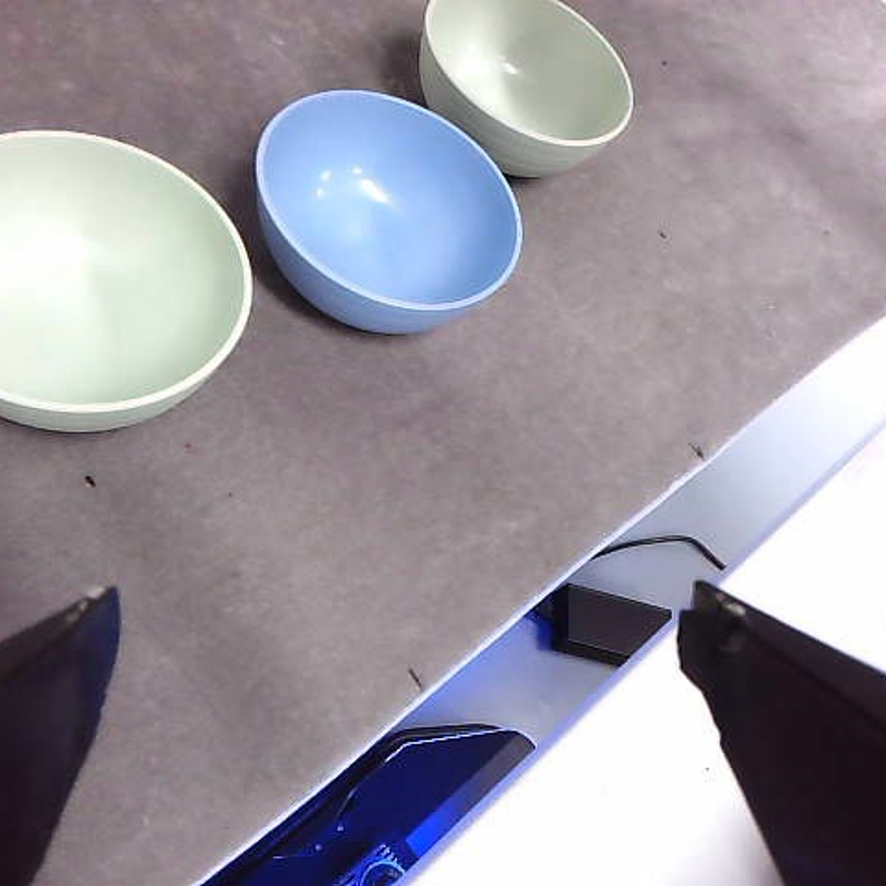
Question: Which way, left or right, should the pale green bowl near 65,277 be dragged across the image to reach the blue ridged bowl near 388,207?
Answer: Right

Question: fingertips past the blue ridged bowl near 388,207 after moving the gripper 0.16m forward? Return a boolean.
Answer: False

